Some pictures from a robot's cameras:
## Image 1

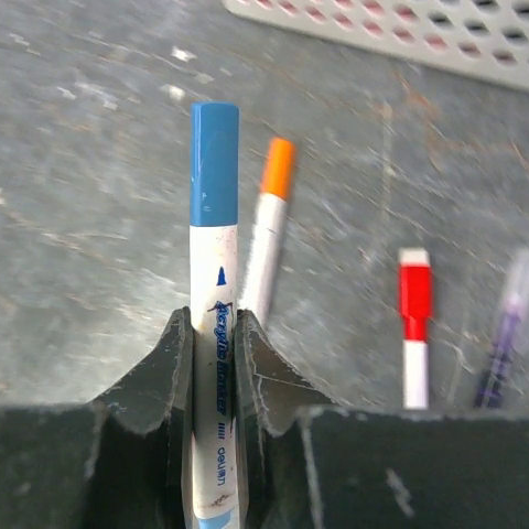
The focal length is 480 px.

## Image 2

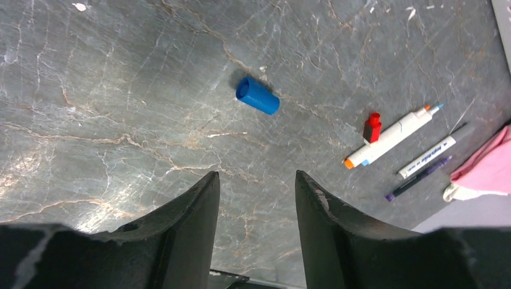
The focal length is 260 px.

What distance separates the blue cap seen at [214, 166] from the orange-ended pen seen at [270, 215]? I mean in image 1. roughly 11.9 cm
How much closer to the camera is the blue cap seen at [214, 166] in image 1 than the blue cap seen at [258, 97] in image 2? 6.1 cm
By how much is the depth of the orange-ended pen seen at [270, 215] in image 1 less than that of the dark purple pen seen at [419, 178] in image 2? 17.9 cm
